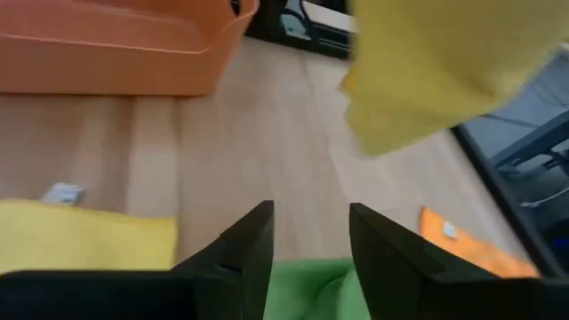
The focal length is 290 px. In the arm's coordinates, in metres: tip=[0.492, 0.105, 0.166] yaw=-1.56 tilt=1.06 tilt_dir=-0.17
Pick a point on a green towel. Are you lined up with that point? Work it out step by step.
Green towel: at (310, 284)
Where the gripper would land if lowered vertically: (232, 306)
Offset right in the picture ≈ 0.047 m
Offset up in the picture ≈ 0.007 m
Picture right, in the arm's axes = (cos(yaw), sin(yaw)) = (cos(-1.56), sin(-1.56)) = (0.011, -1.000)
Picture up, in the arm's axes = (-sin(yaw), cos(yaw)) = (1.000, 0.011)
Move = offset right · picture right + offset up · picture up = 0.047 · (0.011, -1.000) + 0.007 · (1.000, 0.011) = (0.008, -0.047) m
Goal = tip + move = (0.492, 0.105) + (0.008, -0.047) = (0.500, 0.058) m
Length of the move = √(0.008² + (-0.047)²) = 0.048 m
Lined up (within 0.02 m)? 0.048 ≥ 0.02, so no
